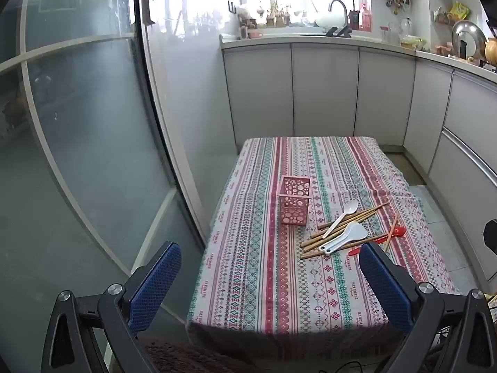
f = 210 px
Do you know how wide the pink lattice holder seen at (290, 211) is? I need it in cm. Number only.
6.8
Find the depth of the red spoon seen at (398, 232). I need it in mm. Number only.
482
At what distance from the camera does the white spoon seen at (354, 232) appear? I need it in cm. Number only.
50.1
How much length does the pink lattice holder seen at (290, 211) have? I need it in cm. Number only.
12.3
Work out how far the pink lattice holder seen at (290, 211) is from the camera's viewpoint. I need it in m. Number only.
0.515
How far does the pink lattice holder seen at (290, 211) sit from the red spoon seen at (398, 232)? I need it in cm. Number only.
29.7
